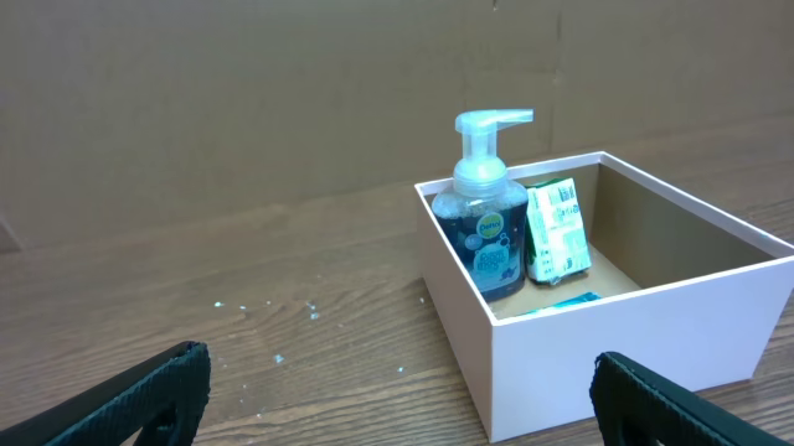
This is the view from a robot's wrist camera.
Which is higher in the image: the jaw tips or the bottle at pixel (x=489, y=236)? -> the bottle at pixel (x=489, y=236)
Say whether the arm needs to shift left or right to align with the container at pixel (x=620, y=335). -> right
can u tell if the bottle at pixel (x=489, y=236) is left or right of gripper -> right
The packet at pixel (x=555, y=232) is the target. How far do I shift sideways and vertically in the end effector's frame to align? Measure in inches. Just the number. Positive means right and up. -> [+5.5, -3.7]
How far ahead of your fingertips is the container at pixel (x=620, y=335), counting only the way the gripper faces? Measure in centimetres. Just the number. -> 10.0
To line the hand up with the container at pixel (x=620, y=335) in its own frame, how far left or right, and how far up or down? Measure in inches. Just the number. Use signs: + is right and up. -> [+4.8, -3.1]
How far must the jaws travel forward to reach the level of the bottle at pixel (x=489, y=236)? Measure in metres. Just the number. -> 0.218
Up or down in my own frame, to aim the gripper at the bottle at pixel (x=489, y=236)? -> down
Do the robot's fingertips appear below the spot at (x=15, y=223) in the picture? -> yes
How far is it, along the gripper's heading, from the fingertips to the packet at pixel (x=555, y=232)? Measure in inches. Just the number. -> 9.9
